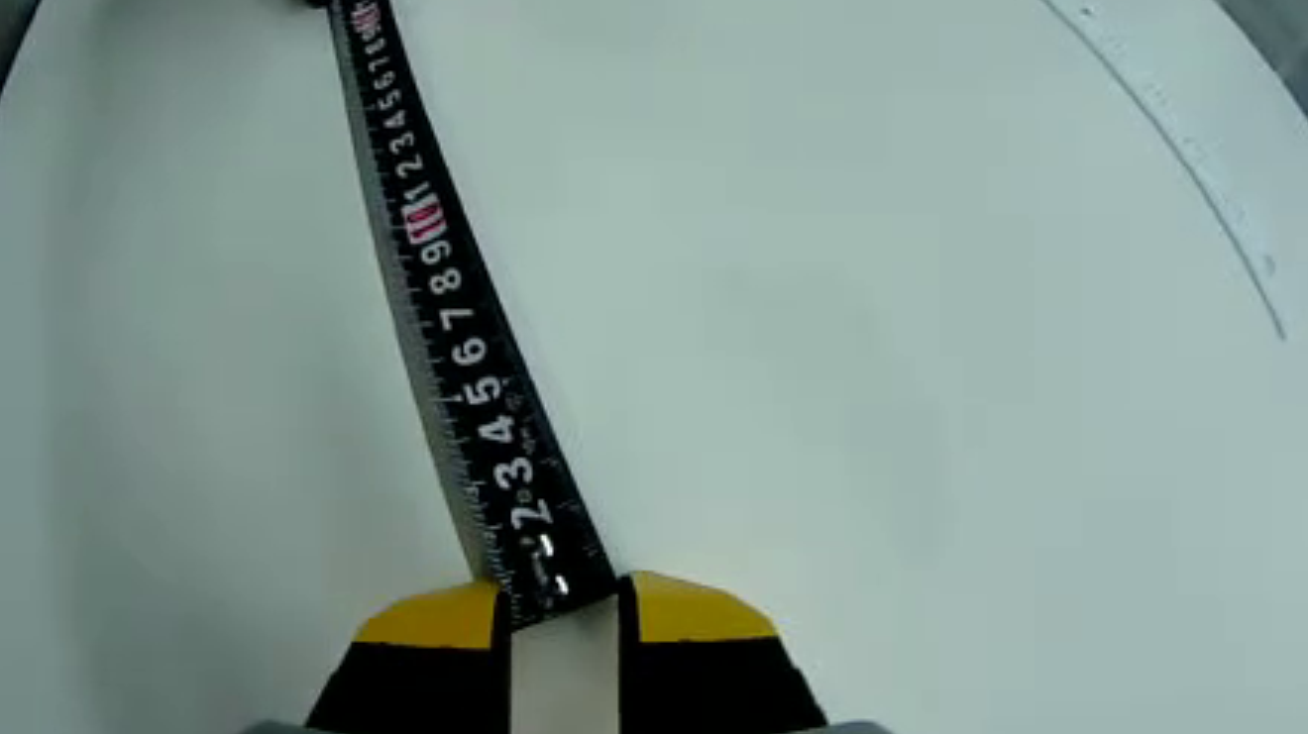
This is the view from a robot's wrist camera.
Jaw opening for the tape measure at (521, 521)? Round it. -> 3 centimetres
Distance of the tape measure at (521, 521) from the lens? Round it. -> 13 centimetres
